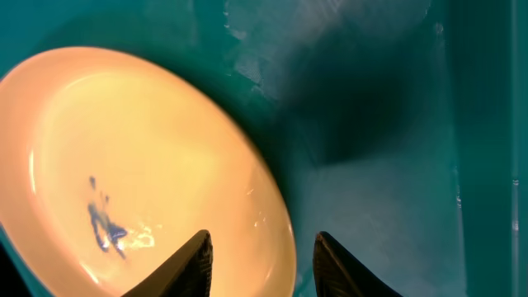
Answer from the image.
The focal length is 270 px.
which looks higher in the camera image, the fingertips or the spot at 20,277 the fingertips
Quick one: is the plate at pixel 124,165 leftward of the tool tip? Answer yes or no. yes
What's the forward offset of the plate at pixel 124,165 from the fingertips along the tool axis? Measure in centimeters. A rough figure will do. 6
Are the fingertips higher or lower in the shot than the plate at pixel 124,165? lower
